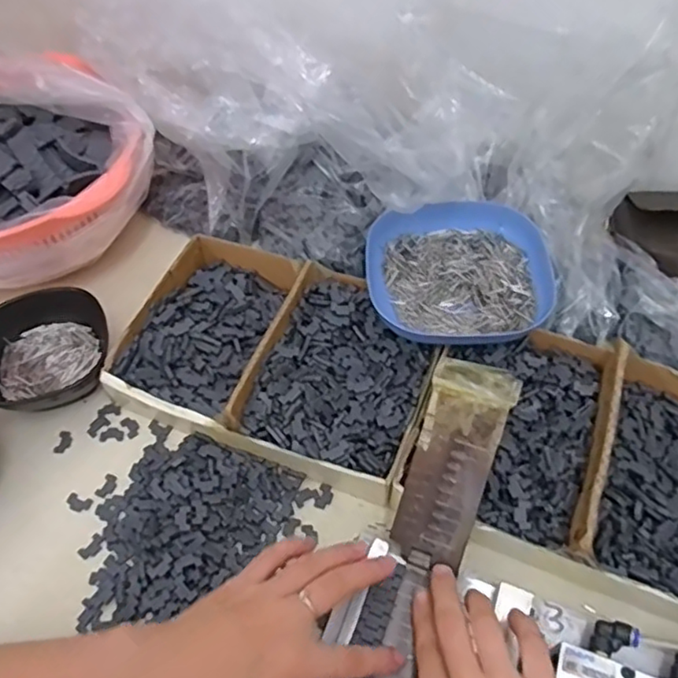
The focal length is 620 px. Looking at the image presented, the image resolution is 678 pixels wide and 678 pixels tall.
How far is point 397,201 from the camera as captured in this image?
48.6cm

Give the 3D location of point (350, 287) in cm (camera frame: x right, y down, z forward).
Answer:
(0.9, -4.3, 52.0)

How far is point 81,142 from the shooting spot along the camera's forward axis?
54.8cm

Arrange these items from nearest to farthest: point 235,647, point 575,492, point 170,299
point 235,647, point 575,492, point 170,299

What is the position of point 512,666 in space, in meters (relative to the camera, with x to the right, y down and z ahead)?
(0.090, 0.172, 0.325)

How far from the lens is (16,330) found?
512 millimetres

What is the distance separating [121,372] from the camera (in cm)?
47.4

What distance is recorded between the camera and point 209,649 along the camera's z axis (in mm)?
330

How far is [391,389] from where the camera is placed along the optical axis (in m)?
0.472

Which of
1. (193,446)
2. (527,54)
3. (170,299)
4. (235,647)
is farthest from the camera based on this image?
(527,54)

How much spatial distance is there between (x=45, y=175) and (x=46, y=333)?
5.35 inches

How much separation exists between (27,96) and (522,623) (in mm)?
564

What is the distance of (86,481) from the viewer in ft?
1.506

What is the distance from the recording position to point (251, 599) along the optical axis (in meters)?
0.355

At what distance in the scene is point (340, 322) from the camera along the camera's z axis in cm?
50.4

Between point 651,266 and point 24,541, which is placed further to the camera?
point 651,266

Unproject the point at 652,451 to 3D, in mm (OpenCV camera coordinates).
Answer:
(229, 83, 459)

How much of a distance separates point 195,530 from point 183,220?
311 mm

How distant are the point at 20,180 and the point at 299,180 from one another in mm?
241

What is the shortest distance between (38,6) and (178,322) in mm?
358

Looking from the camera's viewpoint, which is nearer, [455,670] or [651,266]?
[455,670]

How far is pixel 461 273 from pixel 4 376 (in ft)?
1.238

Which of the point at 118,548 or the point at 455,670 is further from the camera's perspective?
the point at 118,548
